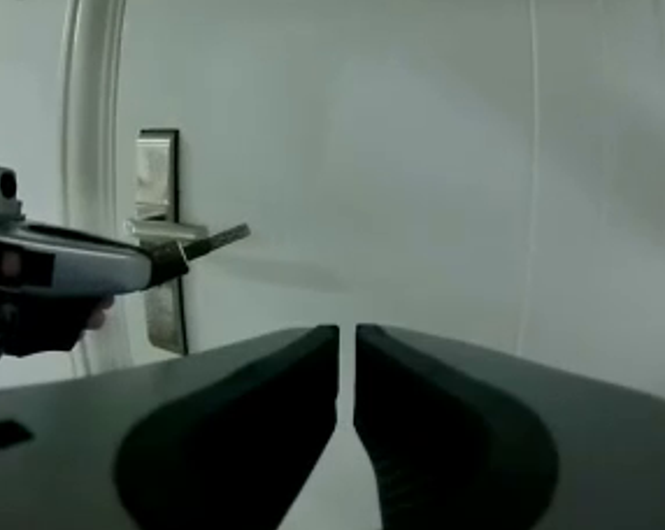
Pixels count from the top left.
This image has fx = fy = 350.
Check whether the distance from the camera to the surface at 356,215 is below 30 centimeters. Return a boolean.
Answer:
false
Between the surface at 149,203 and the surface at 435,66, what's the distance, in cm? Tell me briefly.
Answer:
Around 41.5 centimeters, point to point.
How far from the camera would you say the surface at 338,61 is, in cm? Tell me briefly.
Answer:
About 34.8 centimeters from the camera.
